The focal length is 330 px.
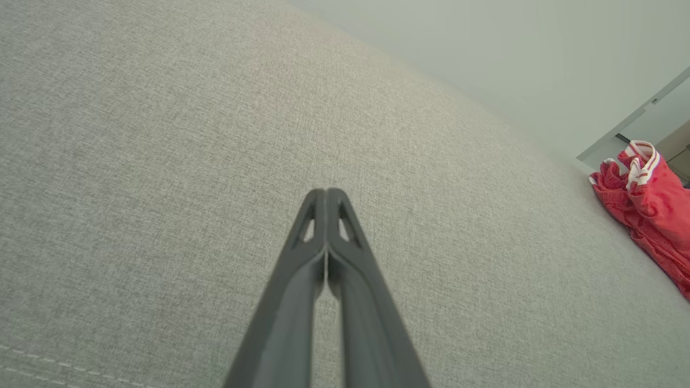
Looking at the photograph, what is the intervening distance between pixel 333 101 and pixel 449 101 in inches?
7.61

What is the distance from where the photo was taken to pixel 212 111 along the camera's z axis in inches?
8.16

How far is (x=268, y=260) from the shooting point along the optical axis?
178 millimetres

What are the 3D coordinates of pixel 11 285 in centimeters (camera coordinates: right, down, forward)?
(-14.1, 3.9, 12.5)

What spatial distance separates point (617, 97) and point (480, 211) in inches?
28.82

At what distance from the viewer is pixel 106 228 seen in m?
0.149

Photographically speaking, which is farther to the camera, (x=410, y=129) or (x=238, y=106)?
(x=410, y=129)

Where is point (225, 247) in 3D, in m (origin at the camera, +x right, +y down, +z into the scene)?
(-0.062, 0.028, 0.170)

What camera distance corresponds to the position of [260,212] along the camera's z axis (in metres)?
0.188

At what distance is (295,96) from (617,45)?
774mm

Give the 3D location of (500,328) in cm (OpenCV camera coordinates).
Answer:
(10.3, 8.9, 23.2)

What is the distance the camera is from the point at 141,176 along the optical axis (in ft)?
0.543

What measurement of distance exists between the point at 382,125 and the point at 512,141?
0.221 m

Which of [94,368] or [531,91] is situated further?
[531,91]

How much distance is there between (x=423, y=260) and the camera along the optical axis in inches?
8.95

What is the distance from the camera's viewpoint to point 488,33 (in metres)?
0.706

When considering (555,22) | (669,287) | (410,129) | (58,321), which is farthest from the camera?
(555,22)

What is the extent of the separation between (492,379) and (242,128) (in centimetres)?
22.2

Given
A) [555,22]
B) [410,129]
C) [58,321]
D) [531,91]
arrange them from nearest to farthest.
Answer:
[58,321] → [410,129] → [555,22] → [531,91]

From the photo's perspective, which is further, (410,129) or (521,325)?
(410,129)

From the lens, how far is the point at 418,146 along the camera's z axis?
0.298 m

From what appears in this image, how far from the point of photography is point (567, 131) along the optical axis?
33.39 inches

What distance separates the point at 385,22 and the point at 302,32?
1.397 ft
